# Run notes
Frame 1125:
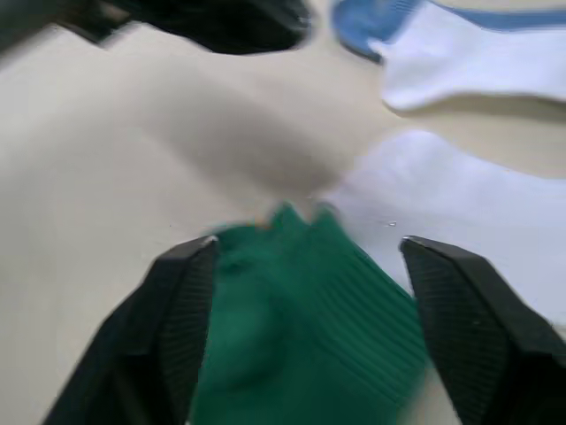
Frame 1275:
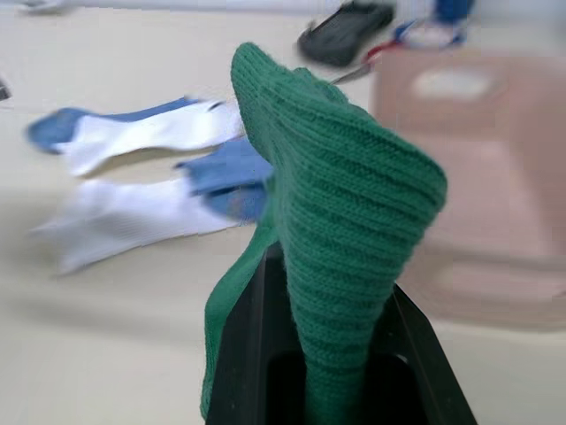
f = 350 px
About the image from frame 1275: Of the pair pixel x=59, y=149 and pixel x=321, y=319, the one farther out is pixel x=59, y=149.
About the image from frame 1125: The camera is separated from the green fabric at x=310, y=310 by fifteen centimetres.
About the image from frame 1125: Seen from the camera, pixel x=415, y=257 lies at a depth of ten centimetres.
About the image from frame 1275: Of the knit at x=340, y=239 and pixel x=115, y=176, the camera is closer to the knit at x=340, y=239.
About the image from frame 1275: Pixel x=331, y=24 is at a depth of fifty-three centimetres.
